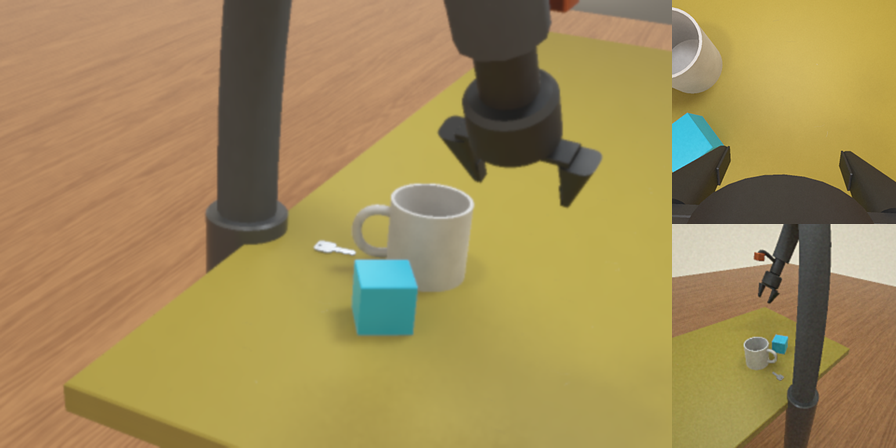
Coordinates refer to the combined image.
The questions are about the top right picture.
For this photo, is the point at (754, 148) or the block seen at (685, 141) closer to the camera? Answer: the block seen at (685, 141)
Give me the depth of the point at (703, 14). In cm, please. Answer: 32.2cm
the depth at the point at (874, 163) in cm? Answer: 30.2cm
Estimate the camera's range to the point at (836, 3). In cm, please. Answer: 32.5cm
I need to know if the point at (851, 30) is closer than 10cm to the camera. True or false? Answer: false
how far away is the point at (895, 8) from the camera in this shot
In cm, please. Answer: 32.5cm
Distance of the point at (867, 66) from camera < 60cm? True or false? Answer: true
